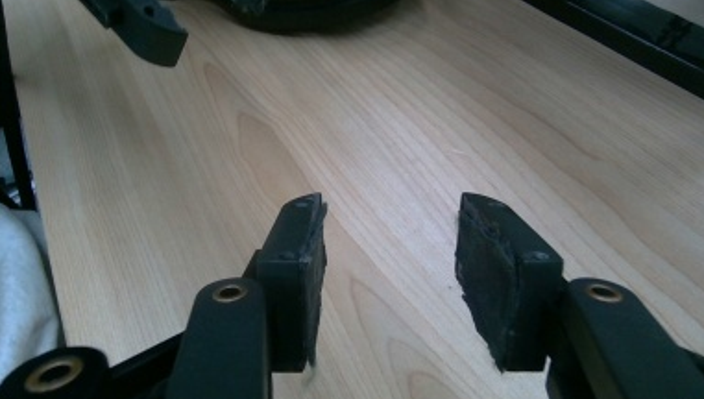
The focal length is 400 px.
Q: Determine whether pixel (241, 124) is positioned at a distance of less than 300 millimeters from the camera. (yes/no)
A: Yes
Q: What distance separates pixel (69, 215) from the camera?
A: 229 millimeters
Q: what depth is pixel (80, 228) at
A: 223 millimeters
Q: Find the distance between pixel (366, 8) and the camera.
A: 255 millimeters
